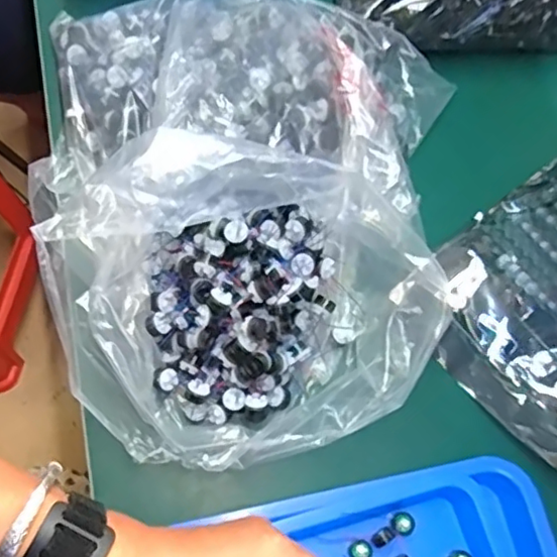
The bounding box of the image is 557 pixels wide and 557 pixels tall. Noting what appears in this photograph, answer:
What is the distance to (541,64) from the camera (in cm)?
83.8

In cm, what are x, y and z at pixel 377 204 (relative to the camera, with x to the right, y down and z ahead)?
(9.1, -6.7, 62.7)

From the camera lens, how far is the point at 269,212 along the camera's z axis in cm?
60.2

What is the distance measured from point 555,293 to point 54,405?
101.7cm

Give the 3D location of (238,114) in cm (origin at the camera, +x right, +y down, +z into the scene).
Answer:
(-4.5, -16.2, 65.5)

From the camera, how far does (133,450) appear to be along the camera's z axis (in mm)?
550

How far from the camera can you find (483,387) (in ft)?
2.15

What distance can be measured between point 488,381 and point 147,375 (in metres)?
0.35

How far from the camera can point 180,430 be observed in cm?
58.0

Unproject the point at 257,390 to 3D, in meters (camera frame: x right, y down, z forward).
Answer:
(-0.022, 0.109, 0.583)

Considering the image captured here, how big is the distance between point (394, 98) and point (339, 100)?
9.7 centimetres

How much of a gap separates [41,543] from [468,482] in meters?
0.44

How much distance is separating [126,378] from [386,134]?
352mm

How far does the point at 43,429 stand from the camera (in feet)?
4.22

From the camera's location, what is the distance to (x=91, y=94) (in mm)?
677

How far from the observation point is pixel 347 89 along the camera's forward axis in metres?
0.63

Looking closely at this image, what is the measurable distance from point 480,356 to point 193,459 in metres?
0.32

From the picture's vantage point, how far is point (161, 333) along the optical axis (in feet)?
1.91
